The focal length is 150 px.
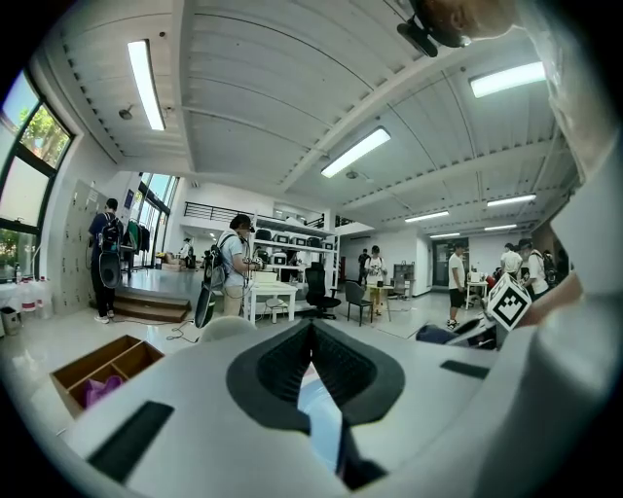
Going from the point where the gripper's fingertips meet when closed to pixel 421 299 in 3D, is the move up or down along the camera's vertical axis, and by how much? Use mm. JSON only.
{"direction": "down", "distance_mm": 1789}

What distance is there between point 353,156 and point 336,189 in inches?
65.08

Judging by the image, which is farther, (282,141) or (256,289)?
(282,141)

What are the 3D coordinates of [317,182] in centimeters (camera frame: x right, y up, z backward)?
(16.6, 148.4, -312.8)

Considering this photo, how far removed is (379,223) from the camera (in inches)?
197.28

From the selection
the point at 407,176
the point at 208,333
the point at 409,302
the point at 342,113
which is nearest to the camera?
the point at 208,333

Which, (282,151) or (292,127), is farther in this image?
(282,151)

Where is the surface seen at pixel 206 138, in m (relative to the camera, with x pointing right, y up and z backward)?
(-1.656, 1.762, -1.730)

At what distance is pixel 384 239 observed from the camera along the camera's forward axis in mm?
5763

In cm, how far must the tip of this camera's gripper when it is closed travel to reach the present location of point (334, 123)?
227.2

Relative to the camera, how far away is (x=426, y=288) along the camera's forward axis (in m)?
5.332

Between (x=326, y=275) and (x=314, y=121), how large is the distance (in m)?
3.320

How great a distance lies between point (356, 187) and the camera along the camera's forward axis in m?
3.199

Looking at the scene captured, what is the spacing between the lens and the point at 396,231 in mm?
5461

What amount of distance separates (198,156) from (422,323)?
5.512m

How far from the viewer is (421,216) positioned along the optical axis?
12.307 ft

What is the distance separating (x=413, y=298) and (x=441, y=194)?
12.293ft

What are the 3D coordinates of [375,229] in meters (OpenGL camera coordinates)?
(2.494, 0.742, -5.354)

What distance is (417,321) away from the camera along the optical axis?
2.514m

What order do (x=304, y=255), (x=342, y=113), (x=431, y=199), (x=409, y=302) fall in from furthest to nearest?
(x=304, y=255)
(x=409, y=302)
(x=431, y=199)
(x=342, y=113)

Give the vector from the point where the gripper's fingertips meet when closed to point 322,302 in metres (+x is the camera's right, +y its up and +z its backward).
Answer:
(0.211, -0.928, -2.416)

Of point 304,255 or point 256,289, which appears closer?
point 256,289

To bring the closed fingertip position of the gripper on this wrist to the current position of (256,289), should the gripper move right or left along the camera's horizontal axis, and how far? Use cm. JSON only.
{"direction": "left", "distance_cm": 64.6}

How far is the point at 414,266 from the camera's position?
4913mm

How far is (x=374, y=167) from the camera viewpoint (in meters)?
2.420

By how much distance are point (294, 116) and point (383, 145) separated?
1.363 m

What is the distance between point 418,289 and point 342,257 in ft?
10.855
